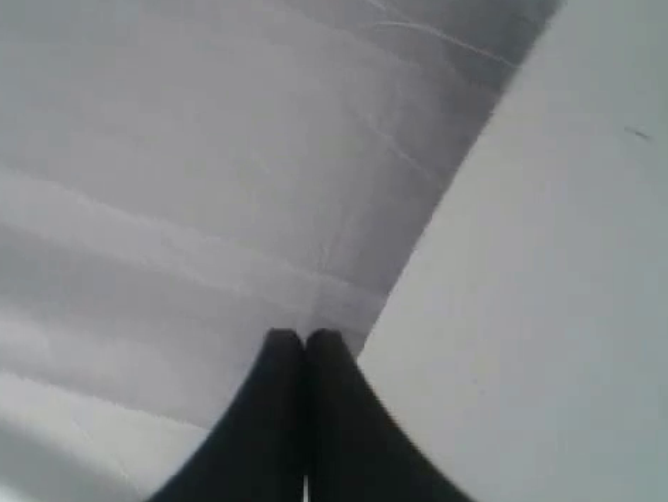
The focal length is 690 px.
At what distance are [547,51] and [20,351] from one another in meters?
0.697

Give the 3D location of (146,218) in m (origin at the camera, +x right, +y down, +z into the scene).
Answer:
(-0.222, -0.038, 0.812)

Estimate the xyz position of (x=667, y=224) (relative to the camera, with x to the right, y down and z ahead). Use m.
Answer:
(0.181, -0.015, 0.393)

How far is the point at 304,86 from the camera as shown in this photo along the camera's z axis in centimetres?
76.5

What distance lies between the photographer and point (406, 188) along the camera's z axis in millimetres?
827

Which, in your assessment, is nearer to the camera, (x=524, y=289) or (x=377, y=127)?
(x=524, y=289)

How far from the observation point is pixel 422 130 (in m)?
0.801

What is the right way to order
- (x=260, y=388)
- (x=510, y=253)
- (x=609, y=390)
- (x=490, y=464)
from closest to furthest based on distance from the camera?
(x=260, y=388)
(x=609, y=390)
(x=490, y=464)
(x=510, y=253)

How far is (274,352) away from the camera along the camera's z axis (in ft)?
0.361

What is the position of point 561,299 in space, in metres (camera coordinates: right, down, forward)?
(0.145, 0.030, 0.459)

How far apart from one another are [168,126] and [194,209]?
10.4 cm

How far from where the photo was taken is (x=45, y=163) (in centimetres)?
77.8

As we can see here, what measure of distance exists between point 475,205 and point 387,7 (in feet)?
0.797

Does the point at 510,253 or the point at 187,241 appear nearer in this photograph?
the point at 510,253

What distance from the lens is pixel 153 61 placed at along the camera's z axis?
742mm

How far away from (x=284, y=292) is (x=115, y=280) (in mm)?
207

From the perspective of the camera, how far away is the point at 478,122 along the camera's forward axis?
2.637 feet

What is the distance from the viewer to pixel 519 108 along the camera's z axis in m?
0.676

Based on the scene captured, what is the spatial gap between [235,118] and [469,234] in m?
0.297

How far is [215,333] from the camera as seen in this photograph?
878 mm

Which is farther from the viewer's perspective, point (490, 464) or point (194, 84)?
point (194, 84)

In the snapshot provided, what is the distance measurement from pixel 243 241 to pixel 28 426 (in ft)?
1.214

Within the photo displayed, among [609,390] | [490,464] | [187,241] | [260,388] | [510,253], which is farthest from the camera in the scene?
[187,241]
